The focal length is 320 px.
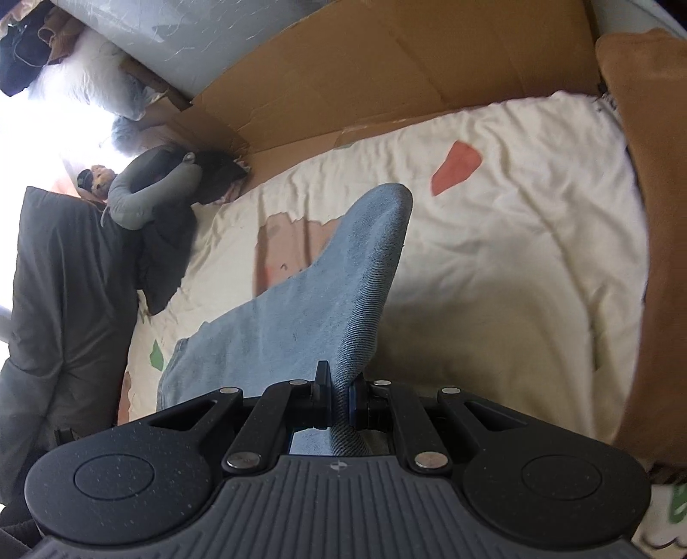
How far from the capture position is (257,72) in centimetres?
45.8

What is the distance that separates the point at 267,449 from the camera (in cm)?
6.1

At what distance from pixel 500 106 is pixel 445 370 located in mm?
314

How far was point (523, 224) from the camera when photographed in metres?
0.26

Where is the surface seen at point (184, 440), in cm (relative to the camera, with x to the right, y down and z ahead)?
(-3.4, 3.2, 6.0)

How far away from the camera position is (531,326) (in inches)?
8.85

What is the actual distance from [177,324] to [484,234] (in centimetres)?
56.7

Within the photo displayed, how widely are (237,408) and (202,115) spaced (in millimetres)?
763

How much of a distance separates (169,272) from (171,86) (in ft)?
1.47

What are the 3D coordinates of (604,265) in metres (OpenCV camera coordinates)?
(0.219, -0.024, 0.197)

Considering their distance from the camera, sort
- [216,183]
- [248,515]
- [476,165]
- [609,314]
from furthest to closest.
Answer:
1. [216,183]
2. [476,165]
3. [609,314]
4. [248,515]

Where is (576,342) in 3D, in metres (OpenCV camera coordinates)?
(0.178, 0.035, 0.191)

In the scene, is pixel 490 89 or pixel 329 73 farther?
pixel 329 73

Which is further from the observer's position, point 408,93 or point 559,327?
point 408,93

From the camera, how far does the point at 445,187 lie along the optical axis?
0.33 m

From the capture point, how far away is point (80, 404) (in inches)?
25.18

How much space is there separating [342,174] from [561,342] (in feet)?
1.21

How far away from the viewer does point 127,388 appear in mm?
680

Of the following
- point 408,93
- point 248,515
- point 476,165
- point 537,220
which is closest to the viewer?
point 248,515

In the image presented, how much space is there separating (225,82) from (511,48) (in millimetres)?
507

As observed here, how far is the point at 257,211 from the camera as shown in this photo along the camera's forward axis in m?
0.55

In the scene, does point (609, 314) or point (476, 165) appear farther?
point (476, 165)

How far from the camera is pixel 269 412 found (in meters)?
0.08
